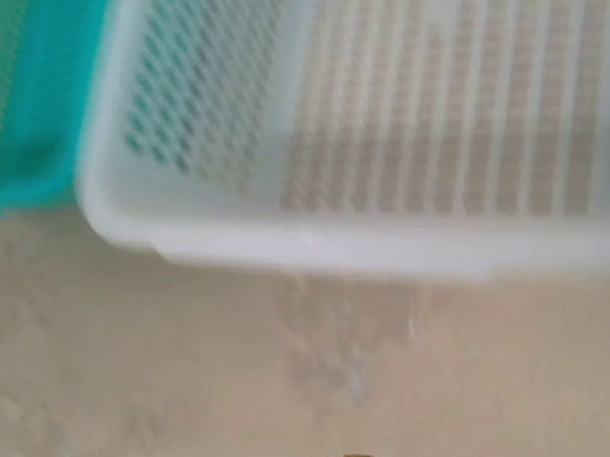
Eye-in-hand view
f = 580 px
Prompt: Between the white basket at 430,246 and the surface at 58,298, what's the distance?
1: 24 in 2: 13 in
Response: 2

Prompt: The surface at 357,438 is how far from the camera?
1: 18 in 2: 12 in
Response: 2

Prompt: Which is at a greater distance from the camera, the surface at 58,298 or the surface at 245,240?
1: the surface at 245,240 2: the surface at 58,298
Response: 2

Prompt: The white basket at 430,246 is how far from the camera?
1: 7 in 2: 4 in
Response: 1

Prompt: What is the depth value of the surface at 95,416?
1: 30 in 2: 8 in 3: 15 in 4: 4 in
Response: 3

